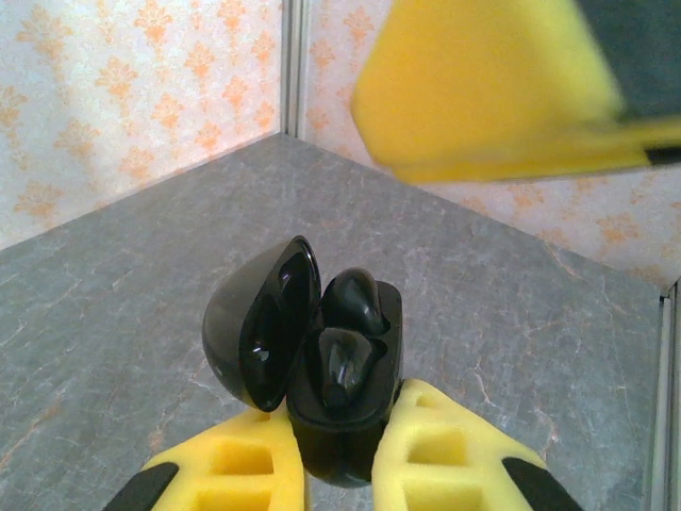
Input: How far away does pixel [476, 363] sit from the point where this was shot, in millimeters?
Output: approximately 448 millimeters
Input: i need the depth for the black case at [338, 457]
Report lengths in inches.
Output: approximately 2.9 inches
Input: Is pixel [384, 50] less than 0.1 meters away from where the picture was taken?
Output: yes
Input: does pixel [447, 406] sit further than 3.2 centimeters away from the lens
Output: yes
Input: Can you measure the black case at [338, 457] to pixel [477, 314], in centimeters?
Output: approximately 46.7 centimeters
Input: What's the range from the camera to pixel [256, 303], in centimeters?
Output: approximately 7.7 centimeters
